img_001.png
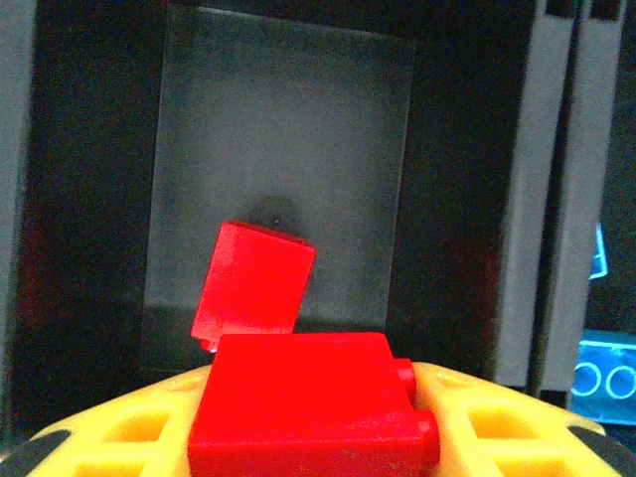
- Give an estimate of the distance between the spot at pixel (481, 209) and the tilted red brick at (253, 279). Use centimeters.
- approx. 7.0 cm
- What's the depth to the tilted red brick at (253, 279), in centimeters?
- approx. 12.5 cm
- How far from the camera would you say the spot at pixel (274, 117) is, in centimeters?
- approx. 15.3 cm
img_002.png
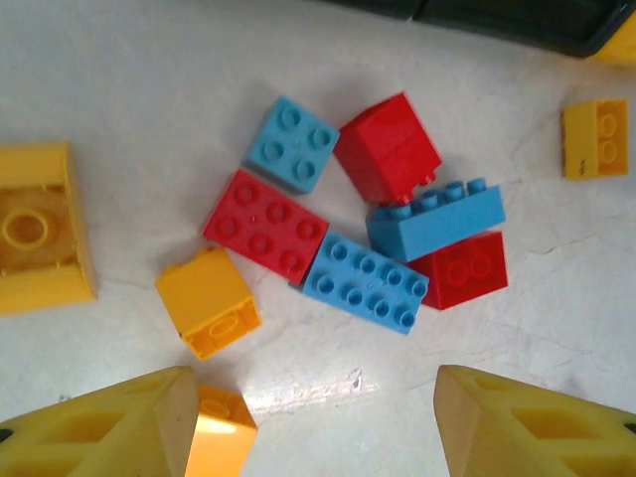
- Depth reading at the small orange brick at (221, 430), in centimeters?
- approx. 15.3 cm
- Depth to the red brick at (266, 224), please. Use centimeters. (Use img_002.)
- approx. 16.7 cm
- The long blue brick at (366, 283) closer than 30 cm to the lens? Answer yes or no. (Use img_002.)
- yes
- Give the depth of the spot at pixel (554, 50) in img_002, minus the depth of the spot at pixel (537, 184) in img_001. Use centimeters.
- 12.7 cm
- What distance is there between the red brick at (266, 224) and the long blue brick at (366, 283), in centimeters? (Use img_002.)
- approx. 5.6 cm
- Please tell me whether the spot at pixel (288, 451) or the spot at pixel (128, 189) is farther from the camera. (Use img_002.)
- the spot at pixel (288, 451)
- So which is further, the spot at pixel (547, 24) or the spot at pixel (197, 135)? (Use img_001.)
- the spot at pixel (197, 135)
